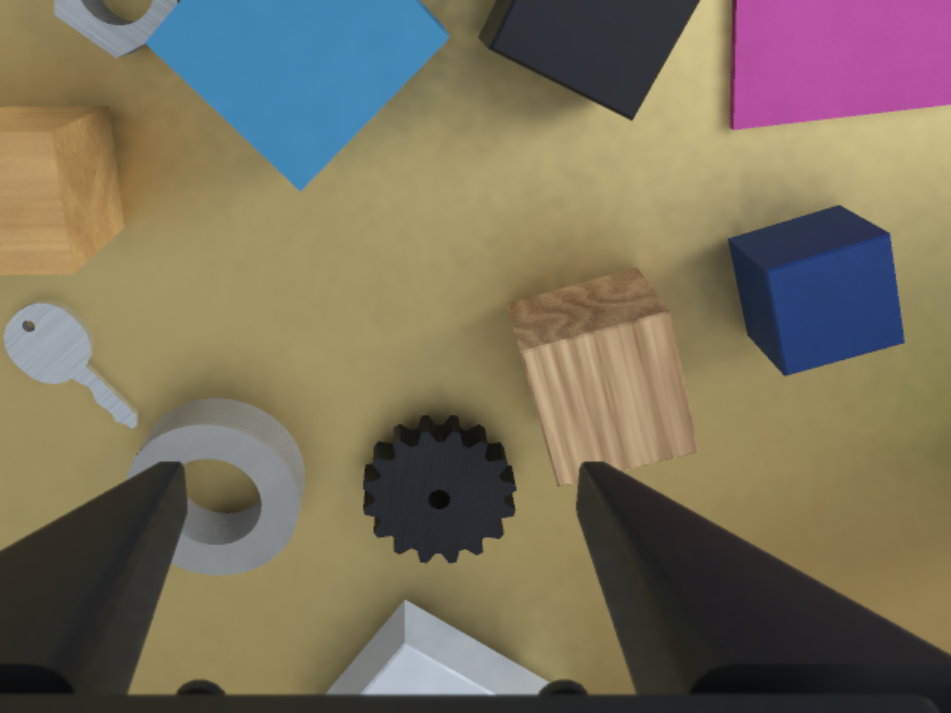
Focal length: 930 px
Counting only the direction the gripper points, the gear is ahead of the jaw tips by 14 centimetres.
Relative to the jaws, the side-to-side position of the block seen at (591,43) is 5 centimetres to the right.
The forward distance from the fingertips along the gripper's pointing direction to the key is 15 centimetres.
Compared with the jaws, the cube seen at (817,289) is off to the right.
